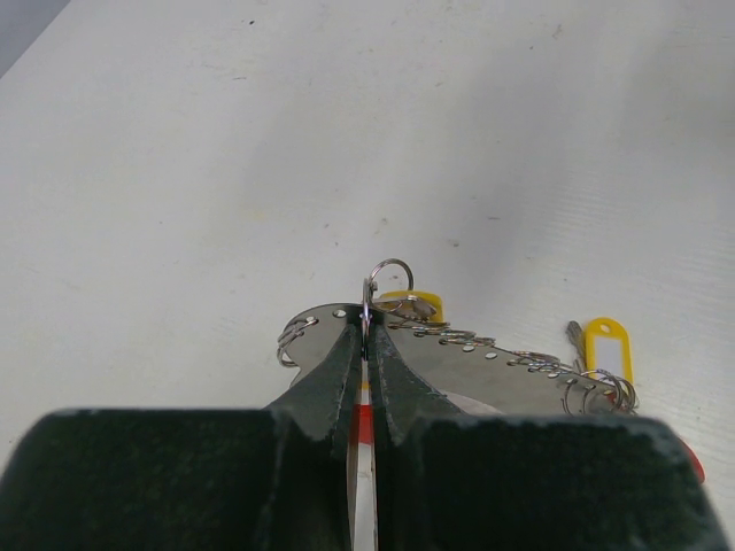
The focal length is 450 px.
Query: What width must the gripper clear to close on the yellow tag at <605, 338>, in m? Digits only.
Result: 0.022
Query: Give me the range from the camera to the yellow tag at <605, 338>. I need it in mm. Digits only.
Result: 240
